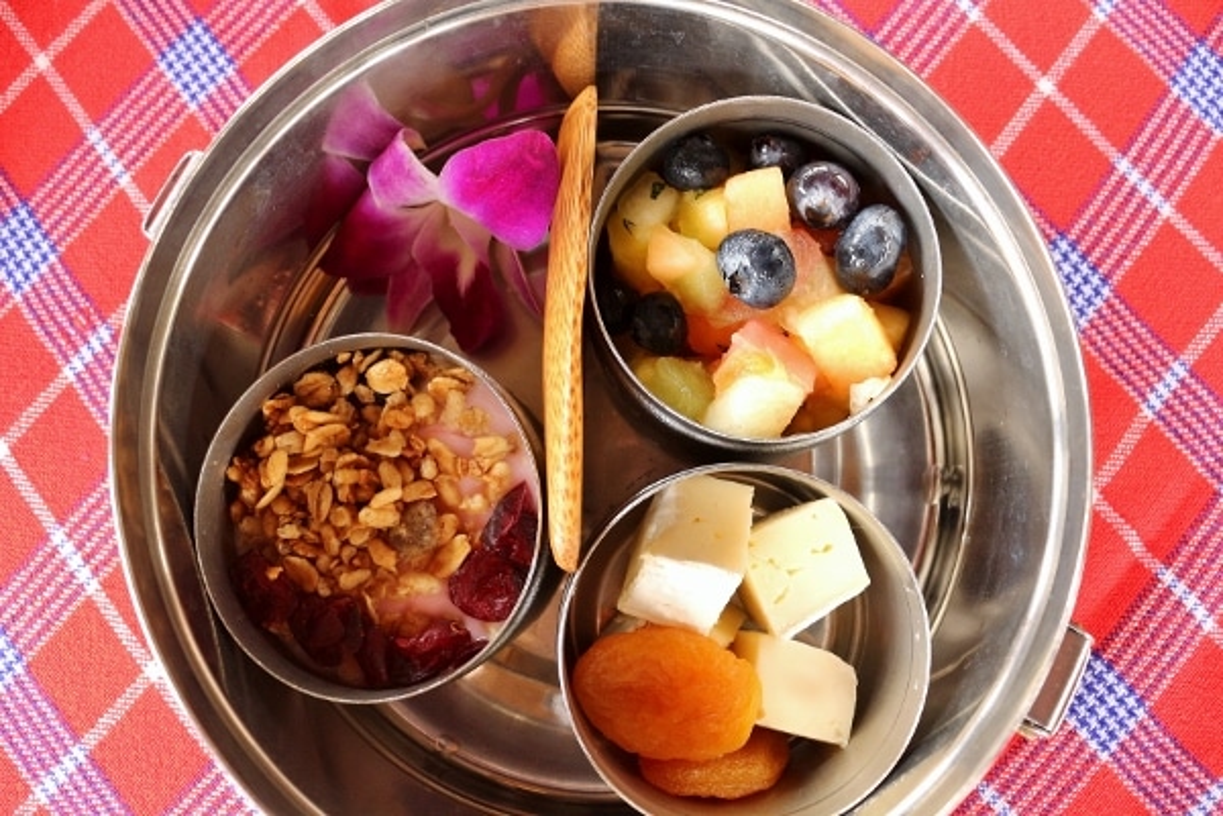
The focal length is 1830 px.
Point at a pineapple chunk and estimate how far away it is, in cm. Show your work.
Position in the image: (639, 227)
Edge pixels: (626, 282), (651, 172)
Size in the image = sqrt((651 - 626)^2 + (282 - 172)^2) = 113 px
Real size ≈ 2.5 cm
Distance from the camera = focal length * real size / size in the image = 1830 * 2.5 / 113 = 40.5 cm
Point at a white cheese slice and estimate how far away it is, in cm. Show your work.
Position in the image: (689, 553)
Edge pixels: (655, 623), (726, 480)
Size in the image = sqrt((726 - 655)^2 + (623 - 480)^2) = 160 px
Real size ≈ 3.4 cm
Distance from the camera = focal length * real size / size in the image = 1830 * 3.4 / 160 = 38.9 cm
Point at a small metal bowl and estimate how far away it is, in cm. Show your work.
Position in the image: (225, 529)
Edge pixels: (204, 578), (535, 447)
Size in the image = sqrt((535 - 204)^2 + (578 - 447)^2) = 356 px
Real size ≈ 7.5 cm
Distance from the camera = focal length * real size / size in the image = 1830 * 7.5 / 356 = 38.6 cm
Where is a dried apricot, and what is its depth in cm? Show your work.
Position in the image: (667, 692)
Edge pixels: (573, 674), (759, 712)
Size in the image = sqrt((759 - 573)^2 + (712 - 674)^2) = 190 px
Real size ≈ 3.9 cm
Distance from the camera = focal length * real size / size in the image = 1830 * 3.9 / 190 = 37.6 cm
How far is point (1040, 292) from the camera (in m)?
0.393
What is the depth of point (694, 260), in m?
0.389
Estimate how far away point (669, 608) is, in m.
0.386
